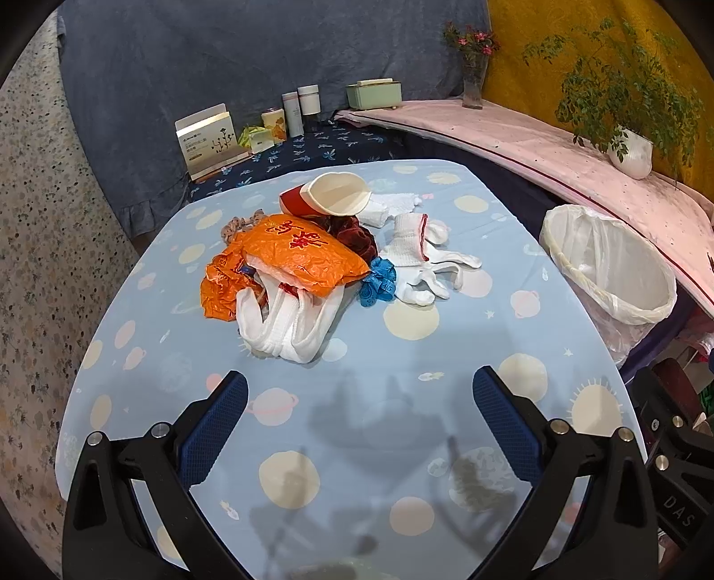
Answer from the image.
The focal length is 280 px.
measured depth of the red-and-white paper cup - 266 mm.
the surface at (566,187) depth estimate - 383 mm.
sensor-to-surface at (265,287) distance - 257 mm.
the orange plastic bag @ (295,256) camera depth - 244 mm.
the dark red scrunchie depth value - 272 mm.
